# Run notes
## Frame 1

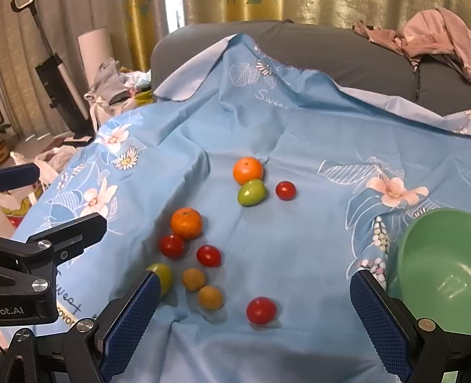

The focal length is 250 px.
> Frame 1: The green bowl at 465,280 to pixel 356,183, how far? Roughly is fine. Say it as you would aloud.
twenty-two centimetres
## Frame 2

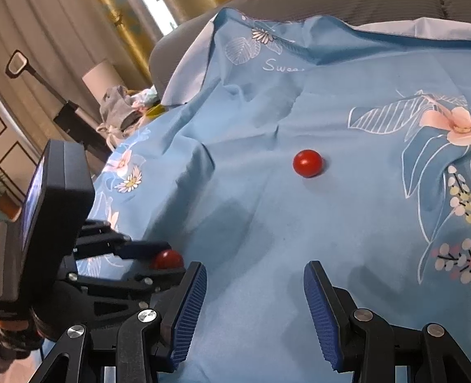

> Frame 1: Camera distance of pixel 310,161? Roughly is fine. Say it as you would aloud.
thirty-eight centimetres
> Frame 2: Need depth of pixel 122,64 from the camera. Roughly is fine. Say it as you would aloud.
one hundred ten centimetres
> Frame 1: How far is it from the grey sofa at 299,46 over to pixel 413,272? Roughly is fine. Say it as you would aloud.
fifty-six centimetres
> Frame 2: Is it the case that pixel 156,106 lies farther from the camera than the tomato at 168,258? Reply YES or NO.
YES
